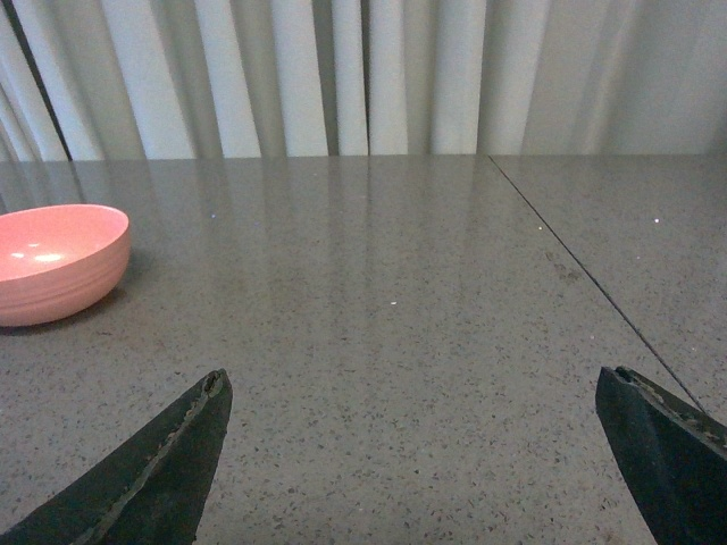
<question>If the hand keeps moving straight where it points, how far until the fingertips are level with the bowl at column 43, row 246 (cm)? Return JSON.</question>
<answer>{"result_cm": 27.6}</answer>
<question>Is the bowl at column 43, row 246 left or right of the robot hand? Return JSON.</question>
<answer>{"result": "left"}</answer>
